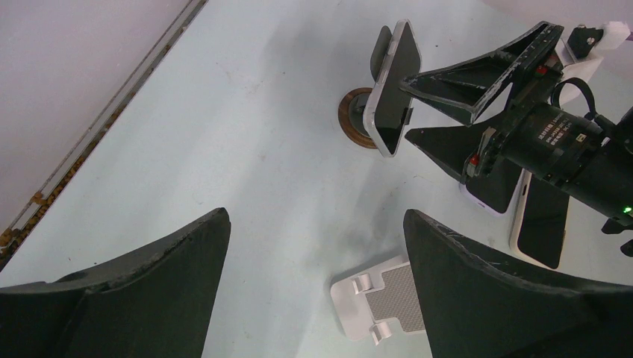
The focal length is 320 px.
Q1. Gripper pointing at the phone at (385, 115) with under 5 cm of offset from its axis? Format: JSON
A1. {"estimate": false}

Q2. Project the fingertip-to-phone at (385, 115) vector onto the approach axis: how long is it? Answer in cm. Format: JSON
A2. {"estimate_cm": 18.3}

